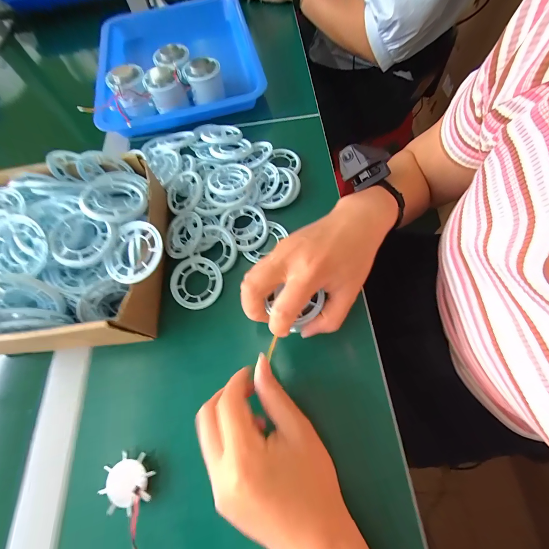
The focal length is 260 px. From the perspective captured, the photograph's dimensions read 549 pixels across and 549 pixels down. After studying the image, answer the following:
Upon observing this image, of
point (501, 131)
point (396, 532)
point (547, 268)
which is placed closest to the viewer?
point (547, 268)

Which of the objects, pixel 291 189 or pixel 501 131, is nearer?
pixel 501 131

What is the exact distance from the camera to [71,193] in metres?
0.27

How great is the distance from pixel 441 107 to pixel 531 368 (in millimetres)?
1262

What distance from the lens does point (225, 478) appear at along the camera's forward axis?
0.526ft

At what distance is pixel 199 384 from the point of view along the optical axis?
262 mm

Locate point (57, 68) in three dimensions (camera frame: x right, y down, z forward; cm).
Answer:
(-54.0, -51.2, 64.3)

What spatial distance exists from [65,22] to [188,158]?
29.73 inches

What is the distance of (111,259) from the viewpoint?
0.773 ft

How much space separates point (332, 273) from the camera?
0.699 ft

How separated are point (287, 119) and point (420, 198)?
8.90 inches

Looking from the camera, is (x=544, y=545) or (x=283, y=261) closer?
(x=283, y=261)

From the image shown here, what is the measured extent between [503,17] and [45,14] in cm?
130.8

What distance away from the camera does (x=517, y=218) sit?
191mm

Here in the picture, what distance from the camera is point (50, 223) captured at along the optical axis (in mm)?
247

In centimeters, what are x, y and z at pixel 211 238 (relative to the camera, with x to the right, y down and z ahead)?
(-7.3, -4.2, 30.2)

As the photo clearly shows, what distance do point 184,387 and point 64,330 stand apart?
116mm

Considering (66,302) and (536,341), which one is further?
(66,302)

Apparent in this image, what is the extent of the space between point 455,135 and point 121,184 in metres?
0.35

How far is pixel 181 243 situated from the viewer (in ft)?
1.03

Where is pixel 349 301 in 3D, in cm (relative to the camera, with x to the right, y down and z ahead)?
(6.7, 2.4, 22.9)

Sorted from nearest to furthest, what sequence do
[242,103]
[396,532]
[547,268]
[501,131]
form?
[547,268]
[501,131]
[396,532]
[242,103]

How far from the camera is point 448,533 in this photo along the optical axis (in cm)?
69.4
